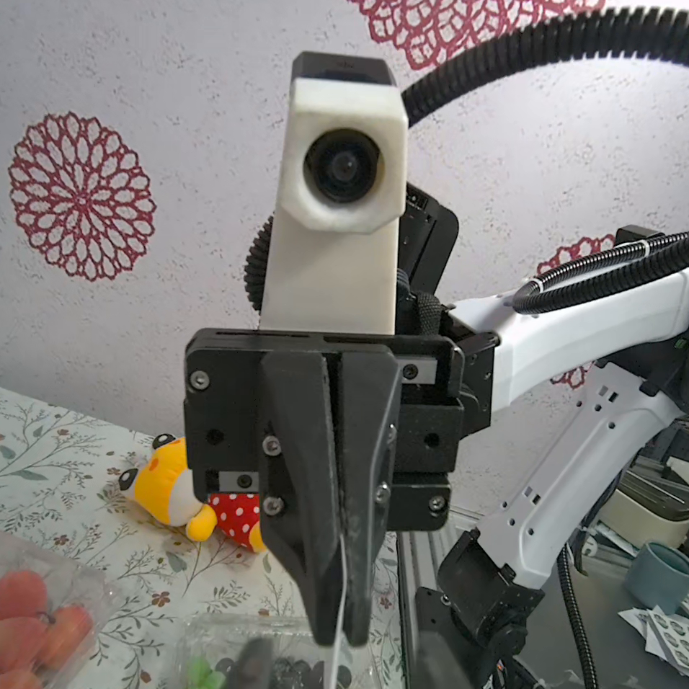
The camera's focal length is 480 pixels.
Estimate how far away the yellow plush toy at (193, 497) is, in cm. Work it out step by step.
Physical size ≈ 15.8 cm
Opposite edges: (148, 463), (263, 549)
Size in the image = √((263 - 148)² + (549 - 463)²) = 144 px
Depth = focal length × physical size / size in the image = 480 × 15.8 / 144 = 52.7 cm
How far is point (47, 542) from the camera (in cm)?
50.2
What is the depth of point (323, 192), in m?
0.138
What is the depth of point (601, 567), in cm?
77.7
